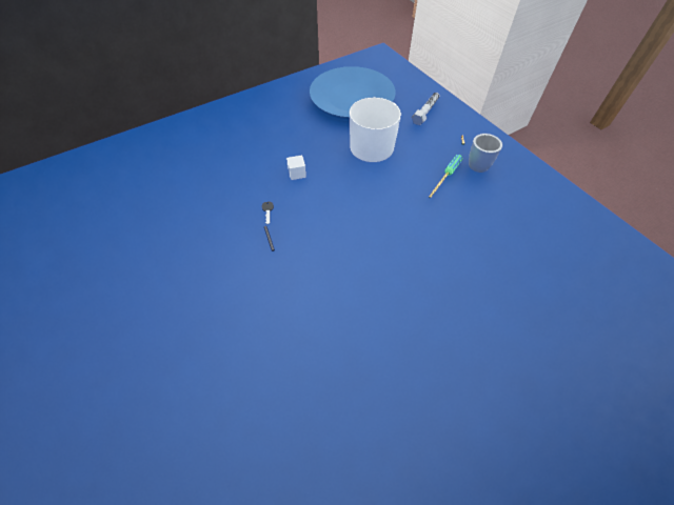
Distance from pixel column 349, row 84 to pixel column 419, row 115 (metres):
0.198
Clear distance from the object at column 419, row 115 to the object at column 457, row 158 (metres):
0.109
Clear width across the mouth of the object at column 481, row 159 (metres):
0.044
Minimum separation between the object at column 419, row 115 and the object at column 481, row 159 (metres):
0.123
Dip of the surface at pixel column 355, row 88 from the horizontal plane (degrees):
0
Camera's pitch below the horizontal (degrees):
56
